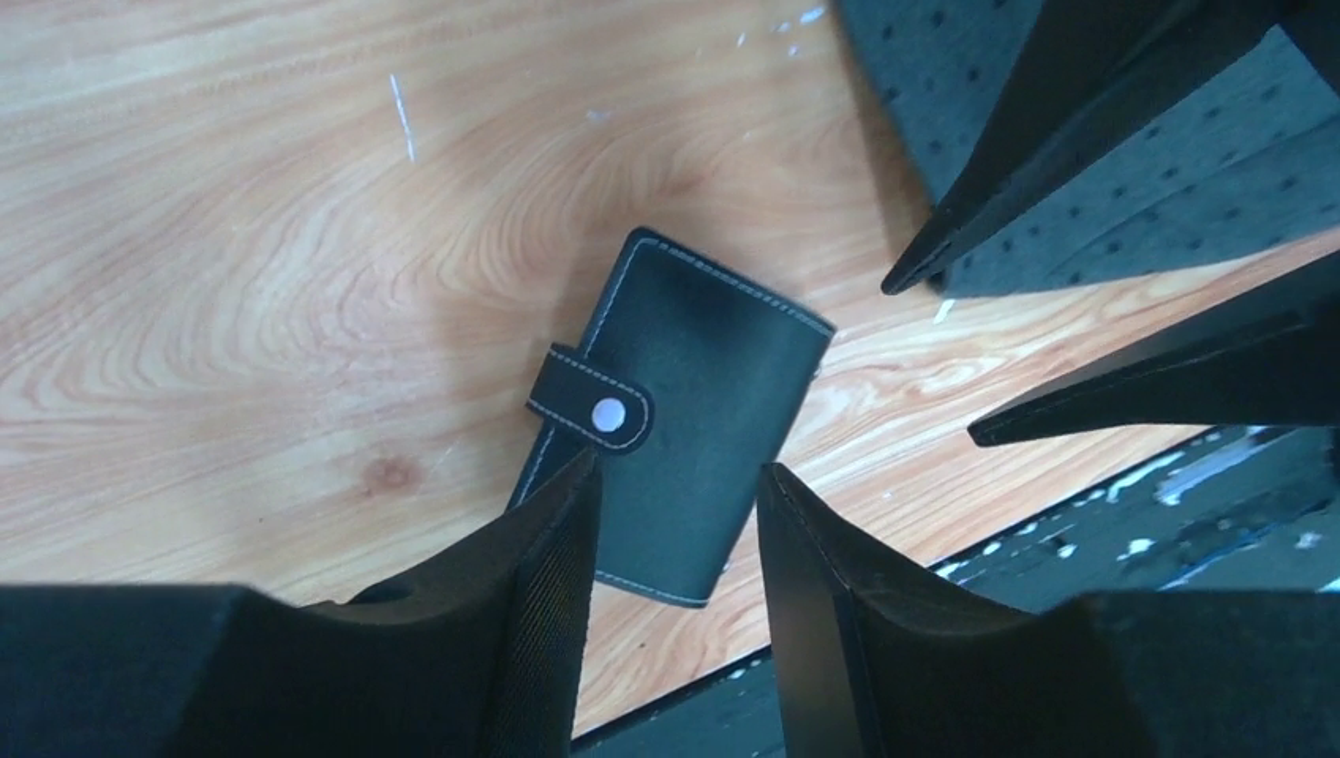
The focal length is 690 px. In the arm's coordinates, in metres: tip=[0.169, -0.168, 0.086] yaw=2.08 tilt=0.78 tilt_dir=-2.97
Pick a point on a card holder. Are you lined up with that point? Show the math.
Card holder: pixel (677, 390)
Spot straight below the gripper: (634, 430)
Gap right in the image ~ 0.018 m
Gap up in the image ~ 0.008 m
Image right, in the arm's axes = (cos(yaw), sin(yaw)) = (cos(2.08), sin(2.08)) = (-0.487, 0.873)
Image up, in the arm's axes = (-sin(yaw), cos(yaw)) = (-0.873, -0.487)
Move = gap right * image right + gap up * image up = 0.018 * (-0.487, 0.873) + 0.008 * (-0.873, -0.487) = (-0.016, 0.012) m
Target = tip + move = (0.169, -0.168) + (-0.016, 0.012) = (0.153, -0.156) m
Distance to move = sqrt((-0.016)**2 + 0.012**2) = 0.02000 m
Lined up (within 0.02 m)? 0.02000 >= 0.02, so no
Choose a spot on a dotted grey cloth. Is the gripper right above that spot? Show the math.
Dotted grey cloth: pixel (1215, 185)
Spot straight below the gripper: (634, 430)
Gap right in the image ~ 0.239 m
Gap up in the image ~ 0.083 m
Image right, in the arm's axes = (cos(yaw), sin(yaw)) = (cos(2.08), sin(2.08)) = (-0.487, 0.873)
Image up, in the arm's axes = (-sin(yaw), cos(yaw)) = (-0.873, -0.487)
Move = gap right * image right + gap up * image up = 0.239 * (-0.487, 0.873) + 0.083 * (-0.873, -0.487) = (-0.189, 0.168) m
Target = tip + move = (0.169, -0.168) + (-0.189, 0.168) = (-0.020, 0.000) m
Distance to move = sqrt((-0.189)**2 + 0.168**2) = 0.253 m
Lined up (within 0.02 m)? 0.253 >= 0.02, so no
